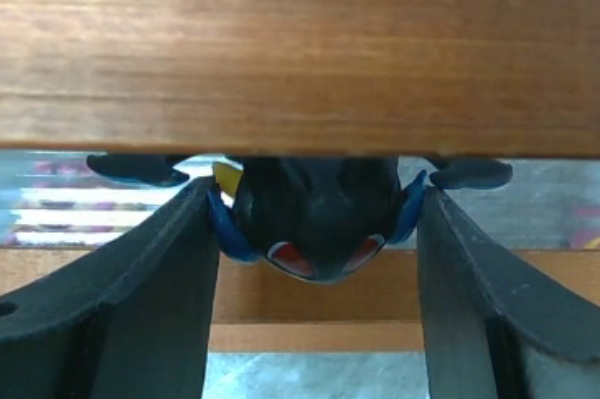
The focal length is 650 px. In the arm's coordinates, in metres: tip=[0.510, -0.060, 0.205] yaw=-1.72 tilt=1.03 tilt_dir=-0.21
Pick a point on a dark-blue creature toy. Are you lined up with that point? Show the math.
Dark-blue creature toy: pixel (315, 216)
Going straight down, the gripper lands at: (323, 197)
Error right in the picture ≈ -0.002 m
Error up in the picture ≈ -0.004 m
Picture right, in the arm's axes = (cos(yaw), sin(yaw)) = (cos(-1.72), sin(-1.72)) = (-0.149, -0.989)
Picture up, in the arm's axes = (-sin(yaw), cos(yaw)) = (0.989, -0.149)
Move = error right * picture right + error up * picture up = -0.002 * (-0.149, -0.989) + (-0.004) * (0.989, -0.149) = (-0.004, 0.003) m
New position = tip + move = (0.510, -0.060) + (-0.004, 0.003) = (0.506, -0.057) m
Distance to move = sqrt((-0.004)^2 + 0.003^2) = 0.005 m
Lined up (within 0.02 m)? 0.005 < 0.02, so yes
